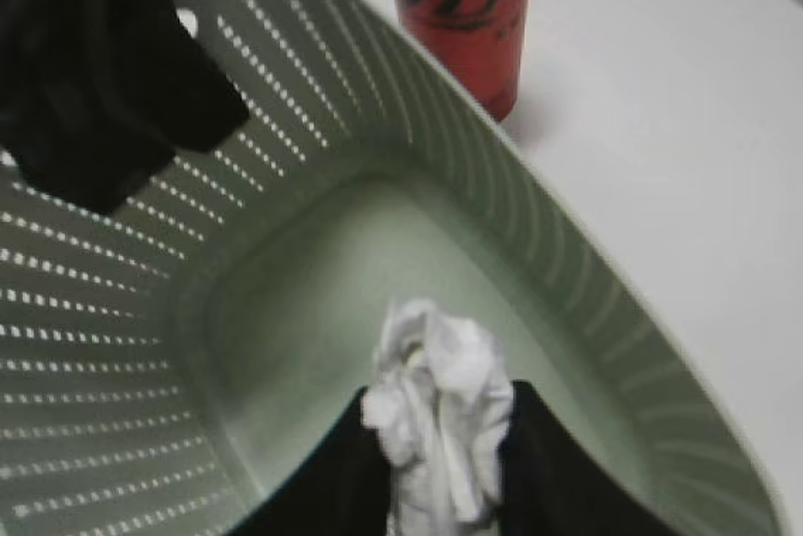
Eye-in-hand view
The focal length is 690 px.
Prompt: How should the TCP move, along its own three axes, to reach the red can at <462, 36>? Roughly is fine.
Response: right: 1 cm; up: 5 cm; forward: 21 cm

